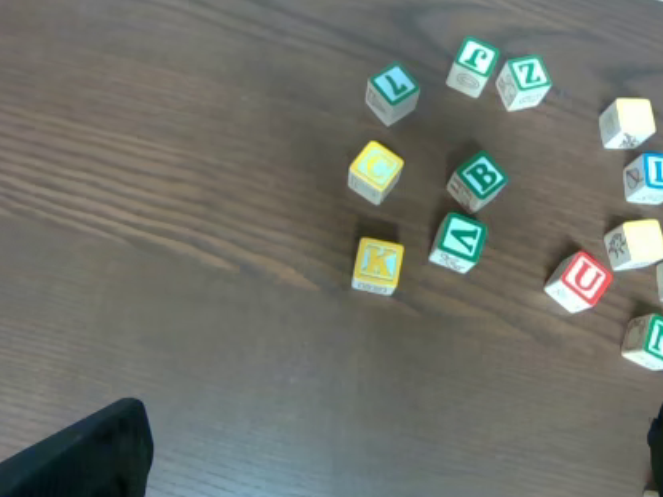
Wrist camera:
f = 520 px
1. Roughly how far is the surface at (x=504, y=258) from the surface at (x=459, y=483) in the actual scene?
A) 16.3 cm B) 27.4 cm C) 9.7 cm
A)
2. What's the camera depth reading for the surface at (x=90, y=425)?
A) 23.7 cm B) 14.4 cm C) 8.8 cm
C)
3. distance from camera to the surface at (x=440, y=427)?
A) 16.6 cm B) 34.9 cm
B)
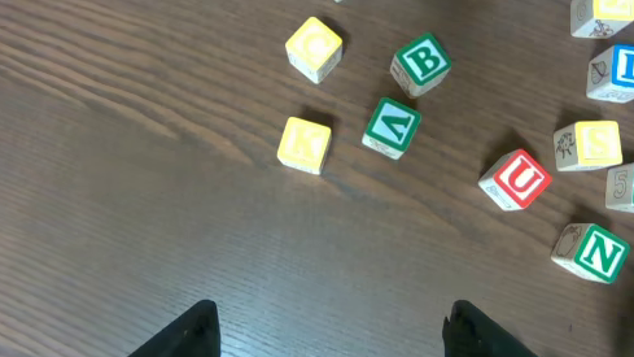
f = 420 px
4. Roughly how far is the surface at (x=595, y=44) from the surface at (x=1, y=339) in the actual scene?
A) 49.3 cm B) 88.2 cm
A)
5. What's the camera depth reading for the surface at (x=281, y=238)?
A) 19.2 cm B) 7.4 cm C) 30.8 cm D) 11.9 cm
C)
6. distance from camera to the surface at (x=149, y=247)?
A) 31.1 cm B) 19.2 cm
A)
